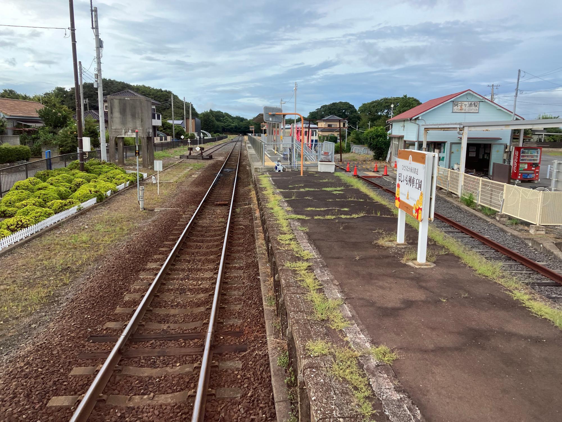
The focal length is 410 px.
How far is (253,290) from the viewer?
713 centimetres

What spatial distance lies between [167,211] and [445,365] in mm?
11200

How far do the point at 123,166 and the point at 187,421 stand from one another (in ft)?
83.8

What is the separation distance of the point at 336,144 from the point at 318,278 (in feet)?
153

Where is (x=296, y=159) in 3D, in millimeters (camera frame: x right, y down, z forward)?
(1141, -3705, 29484)

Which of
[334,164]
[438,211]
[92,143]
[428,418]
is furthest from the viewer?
[92,143]

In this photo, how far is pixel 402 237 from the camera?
836 centimetres

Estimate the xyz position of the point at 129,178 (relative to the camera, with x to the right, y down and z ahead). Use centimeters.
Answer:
(-748, -161, 2022)

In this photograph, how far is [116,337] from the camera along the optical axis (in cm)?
543

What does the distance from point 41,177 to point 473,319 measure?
18105mm

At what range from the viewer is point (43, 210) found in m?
11.4

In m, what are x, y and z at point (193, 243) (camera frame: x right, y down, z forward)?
(-2.12, 0.78, 9.92)

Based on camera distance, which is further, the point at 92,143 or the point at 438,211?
the point at 92,143

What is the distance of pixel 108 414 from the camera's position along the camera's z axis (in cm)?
401

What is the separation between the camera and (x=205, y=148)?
5722cm

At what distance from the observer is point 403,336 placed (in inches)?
181

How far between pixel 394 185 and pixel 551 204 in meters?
9.33

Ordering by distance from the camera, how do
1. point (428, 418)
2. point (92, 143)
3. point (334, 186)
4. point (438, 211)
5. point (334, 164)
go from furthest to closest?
point (92, 143), point (334, 164), point (334, 186), point (438, 211), point (428, 418)

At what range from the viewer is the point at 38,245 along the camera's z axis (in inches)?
376

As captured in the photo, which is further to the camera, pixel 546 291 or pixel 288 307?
pixel 546 291

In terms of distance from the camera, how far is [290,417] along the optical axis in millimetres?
3865

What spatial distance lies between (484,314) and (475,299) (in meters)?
0.50

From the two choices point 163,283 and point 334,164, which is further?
point 334,164
